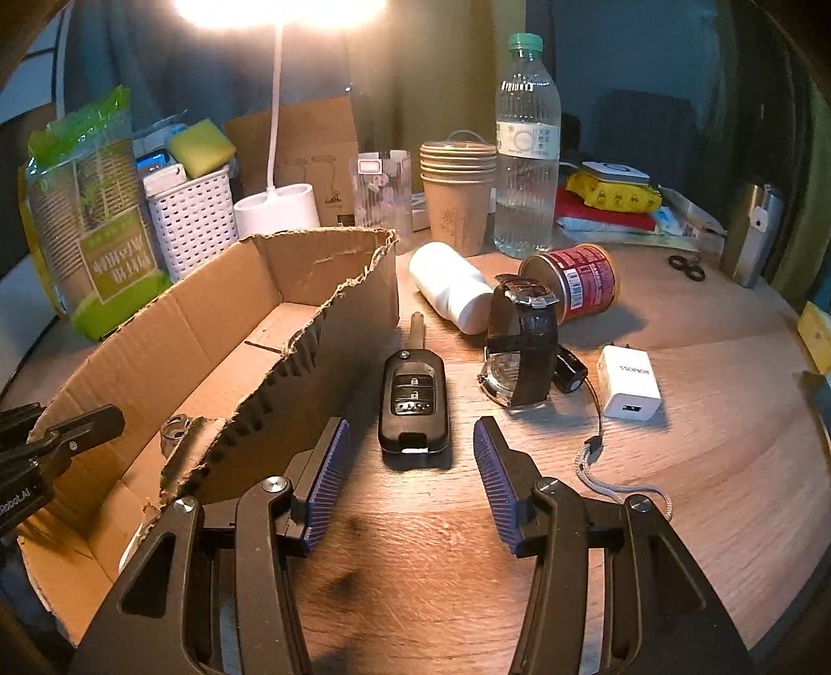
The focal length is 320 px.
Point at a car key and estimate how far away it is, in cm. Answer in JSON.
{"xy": [414, 418], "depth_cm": 15.3}
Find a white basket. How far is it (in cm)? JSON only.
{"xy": [195, 224], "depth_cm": 27.2}
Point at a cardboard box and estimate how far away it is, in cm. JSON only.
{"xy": [264, 343], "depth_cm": 21.7}
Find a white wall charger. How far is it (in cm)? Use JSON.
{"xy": [630, 394], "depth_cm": 14.6}
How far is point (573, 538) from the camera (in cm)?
5.6
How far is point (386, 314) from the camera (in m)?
0.197
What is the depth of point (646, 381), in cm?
15.0
